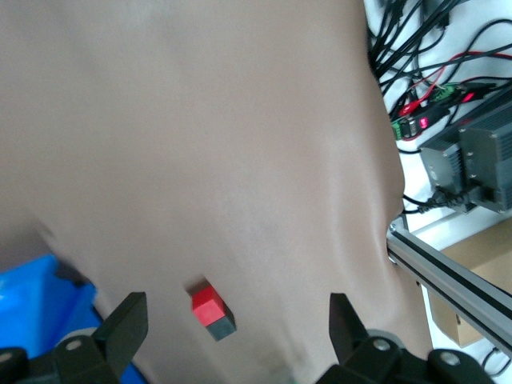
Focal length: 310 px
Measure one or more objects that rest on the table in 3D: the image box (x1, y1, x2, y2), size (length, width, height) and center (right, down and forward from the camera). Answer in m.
red and gray block: [192, 286, 236, 341]; [0.079, 0.042, 0.036]; [-0.060, 0.174, 0.451] m

